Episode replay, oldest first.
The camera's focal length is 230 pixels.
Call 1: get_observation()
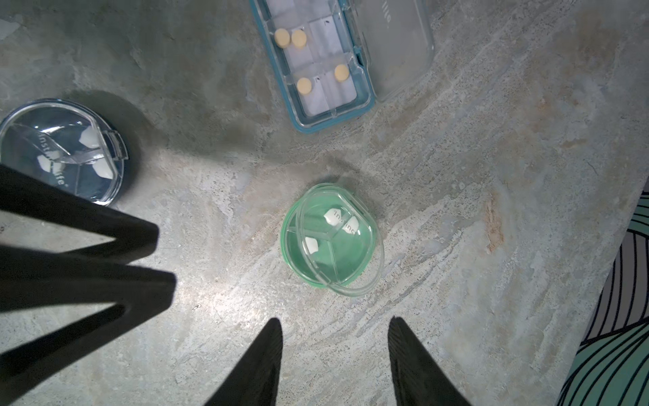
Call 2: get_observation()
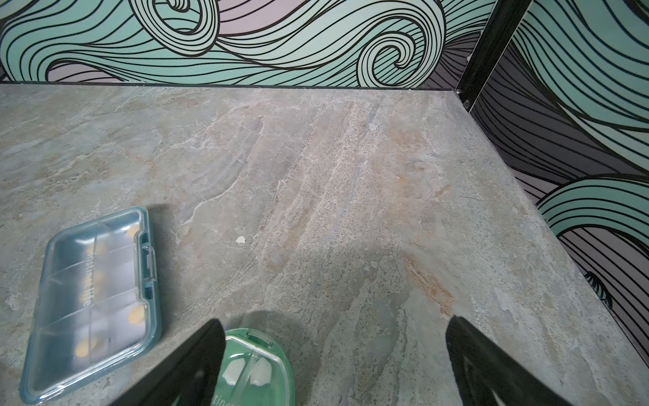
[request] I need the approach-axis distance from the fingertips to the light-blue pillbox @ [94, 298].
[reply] 58 mm
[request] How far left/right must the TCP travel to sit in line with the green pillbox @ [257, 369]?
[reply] left 47 mm
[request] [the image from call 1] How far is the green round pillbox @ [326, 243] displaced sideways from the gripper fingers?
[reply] left 4 mm
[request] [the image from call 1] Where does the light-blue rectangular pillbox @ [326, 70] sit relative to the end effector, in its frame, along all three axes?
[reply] left 4 mm / up 94 mm / forward 144 mm
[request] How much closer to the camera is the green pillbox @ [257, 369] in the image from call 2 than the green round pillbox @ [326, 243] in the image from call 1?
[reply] 43 mm
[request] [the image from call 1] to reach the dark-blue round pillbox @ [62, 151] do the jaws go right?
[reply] no
